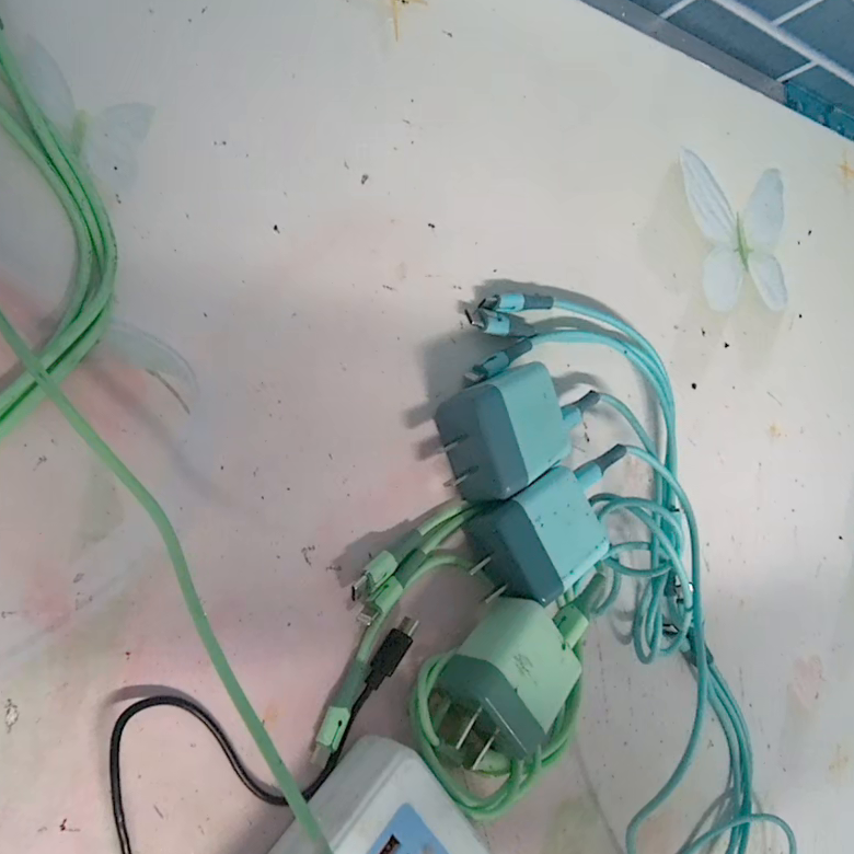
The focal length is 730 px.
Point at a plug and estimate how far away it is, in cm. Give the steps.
Position in the image: (499, 424)
Endpoints: (446, 453), (563, 414)
Size in pixels = √((563 - 446)² + (453 - 414)²) = 123 px
Real size ≈ 5.2 cm
Depth = focal length · real size / size in pixels = 730 · 5.2 / 123 = 30.9 cm
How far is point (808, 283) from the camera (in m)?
0.471
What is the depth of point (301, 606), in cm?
26.9
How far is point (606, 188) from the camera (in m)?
0.365
